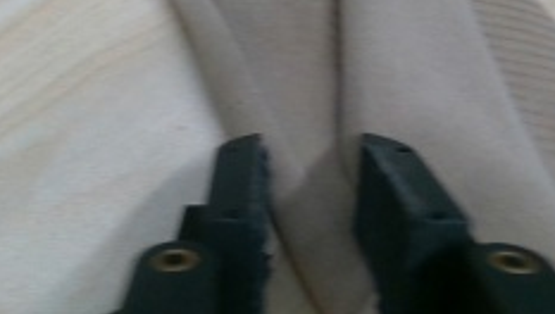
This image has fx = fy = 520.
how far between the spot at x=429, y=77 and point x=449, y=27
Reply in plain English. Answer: They're about 17 mm apart.
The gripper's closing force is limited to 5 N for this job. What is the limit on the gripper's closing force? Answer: 5 N
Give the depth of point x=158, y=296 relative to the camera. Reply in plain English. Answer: 62 mm.
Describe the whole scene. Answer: Two dark gripper fingers reach in from the bottom edge over a piece of soft-looking greyish-beige fabric with folds in it. The fabric lies on a pale surface with a wood-like grain, and a ribbed section of material shows at the upper right. The image is blurry, and soft shadows fall around the gripper.
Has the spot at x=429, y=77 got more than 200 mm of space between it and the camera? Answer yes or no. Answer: No
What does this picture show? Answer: A blurry close-up shows a black two-fingered gripper over folded greyish-beige fabric on a pale, wood-grained surface.
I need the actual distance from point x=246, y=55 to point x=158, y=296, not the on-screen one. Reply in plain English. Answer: The distance is about 64 mm.
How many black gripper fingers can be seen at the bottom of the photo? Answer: There are two black gripper fingers.
